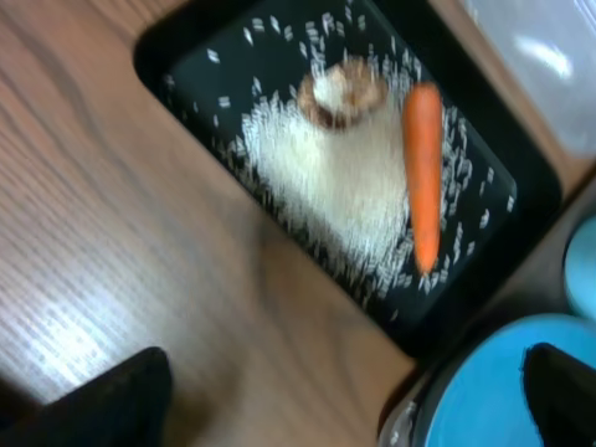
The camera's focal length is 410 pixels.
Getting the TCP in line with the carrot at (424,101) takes 5cm to the right and 2cm up.
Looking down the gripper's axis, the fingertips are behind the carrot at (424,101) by 22cm.
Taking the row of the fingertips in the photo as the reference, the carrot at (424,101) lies above it.
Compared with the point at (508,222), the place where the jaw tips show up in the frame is lower.
